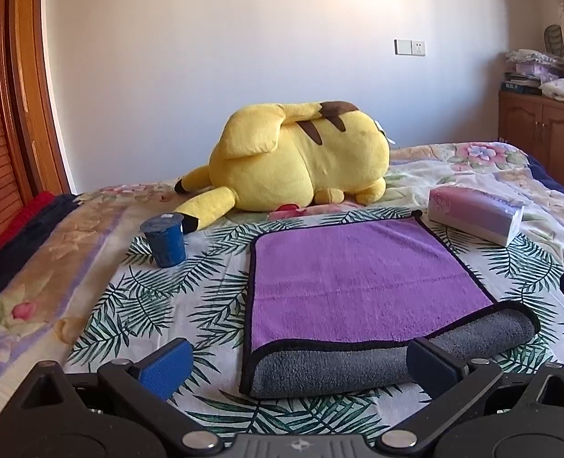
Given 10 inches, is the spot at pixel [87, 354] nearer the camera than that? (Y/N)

N

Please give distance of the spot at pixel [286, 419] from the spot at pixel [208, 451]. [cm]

22 centimeters

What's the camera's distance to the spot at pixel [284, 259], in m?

0.47 meters

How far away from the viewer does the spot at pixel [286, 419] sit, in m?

0.24 meters

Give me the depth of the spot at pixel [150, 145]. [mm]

1664 millimeters

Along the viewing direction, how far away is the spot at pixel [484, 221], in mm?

469 millimeters

